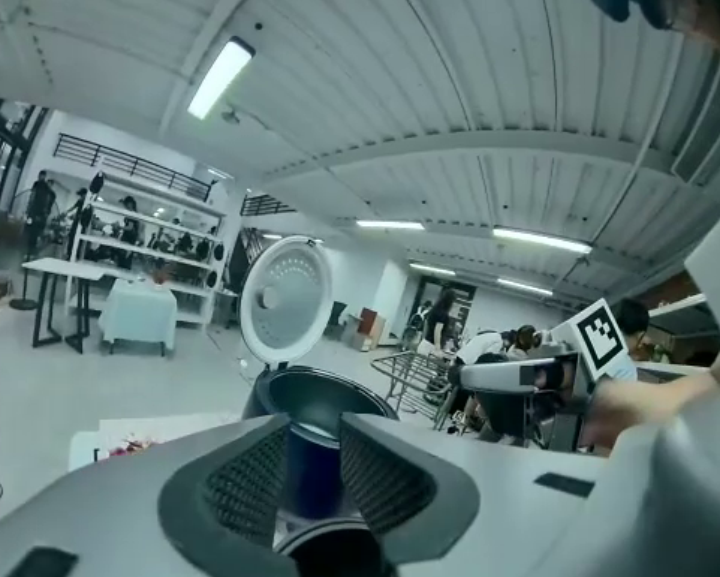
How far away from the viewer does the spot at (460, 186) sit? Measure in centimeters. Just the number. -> 283.7
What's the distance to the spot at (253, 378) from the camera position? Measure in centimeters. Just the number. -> 218.2
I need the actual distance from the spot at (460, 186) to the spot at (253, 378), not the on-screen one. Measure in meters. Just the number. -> 3.443
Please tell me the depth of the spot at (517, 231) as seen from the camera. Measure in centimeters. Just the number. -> 271.7
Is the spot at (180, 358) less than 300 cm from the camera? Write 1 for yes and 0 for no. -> 1
